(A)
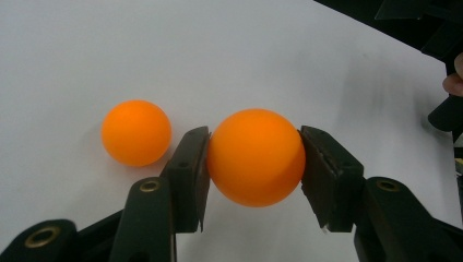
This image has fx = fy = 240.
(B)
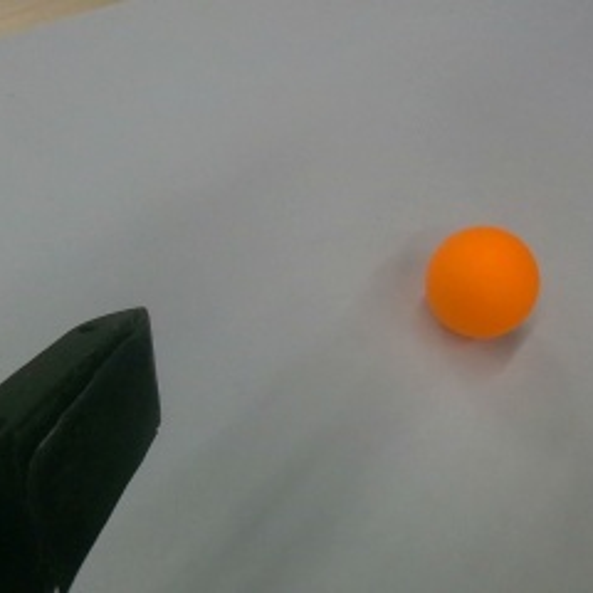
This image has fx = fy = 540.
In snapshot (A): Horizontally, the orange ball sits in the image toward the left.
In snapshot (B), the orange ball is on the right.
